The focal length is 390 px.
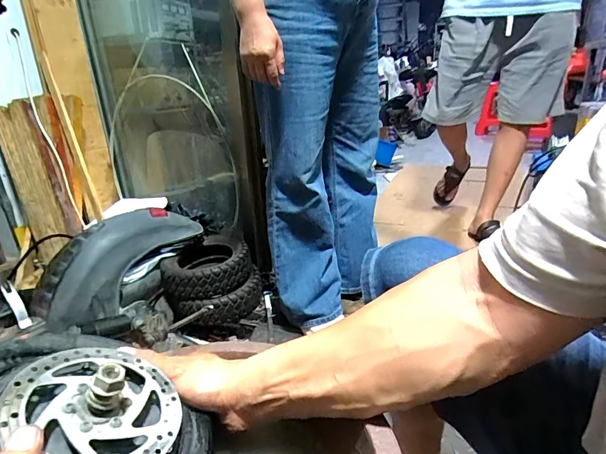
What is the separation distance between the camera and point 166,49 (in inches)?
58.82

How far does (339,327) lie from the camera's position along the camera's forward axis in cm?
36.3

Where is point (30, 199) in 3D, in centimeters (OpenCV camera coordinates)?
(-77.2, -7.9, 109.9)

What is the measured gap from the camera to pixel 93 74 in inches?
55.28

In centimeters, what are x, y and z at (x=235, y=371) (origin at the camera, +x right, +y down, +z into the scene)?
(-6.9, 14.6, 39.3)

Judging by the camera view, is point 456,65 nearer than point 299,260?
No

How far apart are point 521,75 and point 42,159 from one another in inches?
61.89

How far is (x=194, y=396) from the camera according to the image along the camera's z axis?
37.8 cm

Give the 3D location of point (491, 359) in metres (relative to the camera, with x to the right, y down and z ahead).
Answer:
(0.143, 0.101, 0.295)

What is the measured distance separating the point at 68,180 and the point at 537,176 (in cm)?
171.0

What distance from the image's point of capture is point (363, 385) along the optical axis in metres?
0.333

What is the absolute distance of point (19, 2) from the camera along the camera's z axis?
3.617 ft

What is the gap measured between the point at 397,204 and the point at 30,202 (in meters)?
1.512

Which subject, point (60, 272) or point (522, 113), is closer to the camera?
point (60, 272)

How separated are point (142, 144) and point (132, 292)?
2.315ft

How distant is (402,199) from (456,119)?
0.614 meters

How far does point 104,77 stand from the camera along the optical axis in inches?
57.15

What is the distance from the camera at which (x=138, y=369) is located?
0.378 m

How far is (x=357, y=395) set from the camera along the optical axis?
33.7cm

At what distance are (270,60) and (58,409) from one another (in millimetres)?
638

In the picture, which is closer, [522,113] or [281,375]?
[281,375]

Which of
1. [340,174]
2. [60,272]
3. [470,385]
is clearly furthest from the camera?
[340,174]

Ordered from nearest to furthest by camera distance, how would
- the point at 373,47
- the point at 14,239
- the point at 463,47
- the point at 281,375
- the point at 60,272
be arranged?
1. the point at 281,375
2. the point at 60,272
3. the point at 373,47
4. the point at 14,239
5. the point at 463,47
